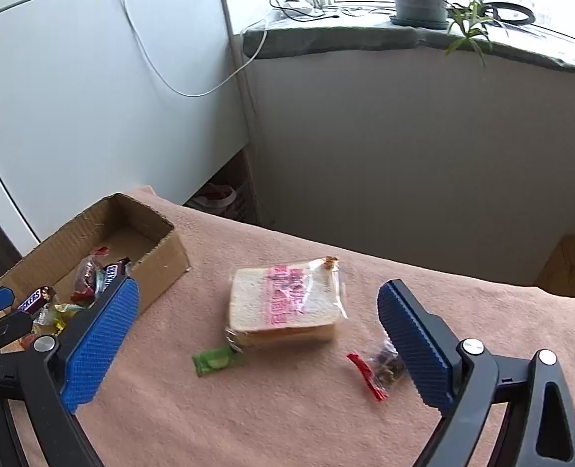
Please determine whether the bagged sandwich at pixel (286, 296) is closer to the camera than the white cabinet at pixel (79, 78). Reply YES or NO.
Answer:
YES
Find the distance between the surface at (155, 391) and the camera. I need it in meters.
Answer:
Looks like 0.251 meters.
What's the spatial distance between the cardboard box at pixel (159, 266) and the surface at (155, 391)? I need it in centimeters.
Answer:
It comes to 13.7 centimeters.
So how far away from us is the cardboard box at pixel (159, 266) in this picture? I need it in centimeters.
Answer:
The depth is 31.6 centimeters.
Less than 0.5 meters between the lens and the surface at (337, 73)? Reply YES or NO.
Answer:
NO
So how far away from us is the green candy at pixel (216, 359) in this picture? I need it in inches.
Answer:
I'd say 10.7 inches.
